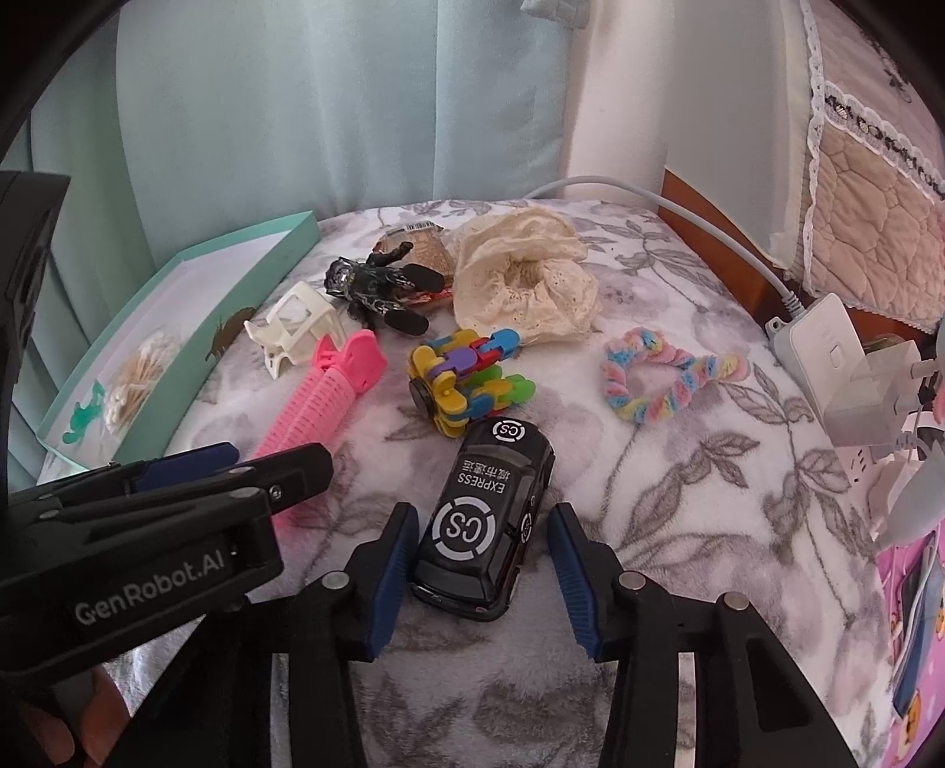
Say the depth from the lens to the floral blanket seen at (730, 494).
12.0 cm
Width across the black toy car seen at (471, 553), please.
3.0 cm
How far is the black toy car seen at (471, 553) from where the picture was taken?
9.6 cm
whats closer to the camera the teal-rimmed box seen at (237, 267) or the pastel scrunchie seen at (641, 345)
The pastel scrunchie
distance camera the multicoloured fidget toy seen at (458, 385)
13.6 cm
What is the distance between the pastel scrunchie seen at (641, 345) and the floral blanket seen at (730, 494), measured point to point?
7.7 cm
